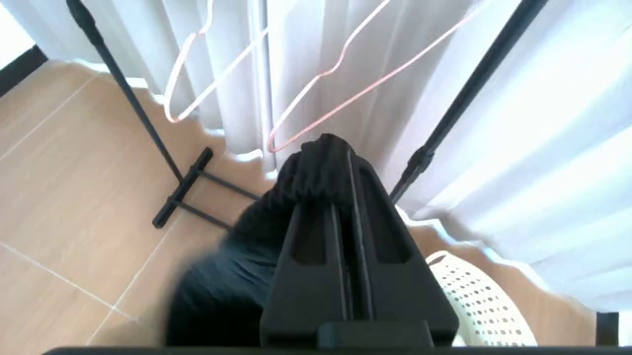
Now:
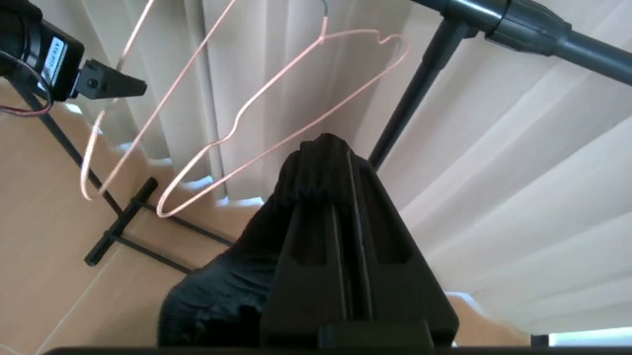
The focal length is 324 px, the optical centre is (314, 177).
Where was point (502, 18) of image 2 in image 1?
out of view
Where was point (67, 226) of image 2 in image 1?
[135, 192]
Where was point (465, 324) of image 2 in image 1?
[521, 296]
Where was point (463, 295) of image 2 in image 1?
[521, 265]
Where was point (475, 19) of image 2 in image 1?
out of view
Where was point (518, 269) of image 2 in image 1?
[590, 237]
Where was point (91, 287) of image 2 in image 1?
[159, 247]
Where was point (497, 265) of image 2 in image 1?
[564, 233]
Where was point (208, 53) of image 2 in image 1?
[272, 13]
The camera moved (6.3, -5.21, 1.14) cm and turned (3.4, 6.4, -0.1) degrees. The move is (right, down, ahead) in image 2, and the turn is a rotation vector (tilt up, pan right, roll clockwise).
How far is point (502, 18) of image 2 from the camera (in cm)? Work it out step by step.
In image 1: out of view, so can't triangulate
Depth by eye ≈ 22.9 cm
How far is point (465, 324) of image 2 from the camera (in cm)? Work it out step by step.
In image 1: (521, 296)
Lens distortion: small
With the camera's turn undone = (521, 296) rotated by (-3.4, -6.4, 0.1) degrees = (477, 310)
Parallax in y = 310 - 324 = -14 px
Pixels from centre = 310 - 177 = 133 px
Depth = (focal length · move down - pixels from centre · move ahead) / parallax = (324 · (-5.21) - 133 · 1.14) / (-14) = (-1688.04 - 151.62) / (-14) = -1839.66 / (-14) = 131.4 cm
